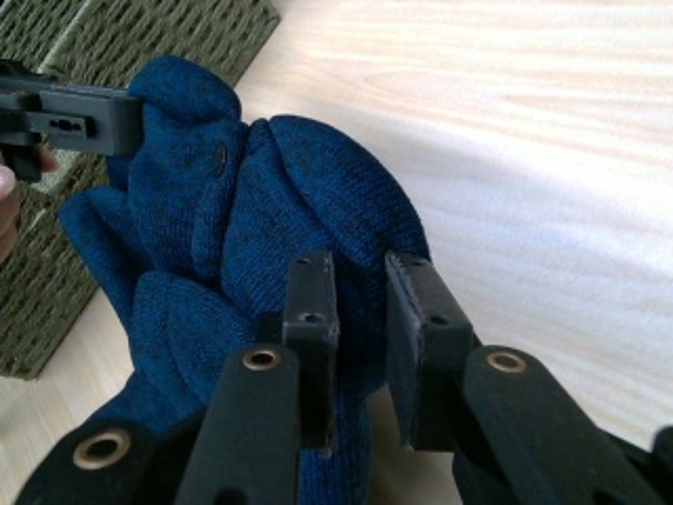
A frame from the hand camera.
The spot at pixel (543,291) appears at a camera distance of 8in.
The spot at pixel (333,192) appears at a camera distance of 5in.
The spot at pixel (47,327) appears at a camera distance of 14in.
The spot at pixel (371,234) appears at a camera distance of 5in.
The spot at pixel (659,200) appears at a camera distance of 7in.
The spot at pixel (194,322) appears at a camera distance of 6in.
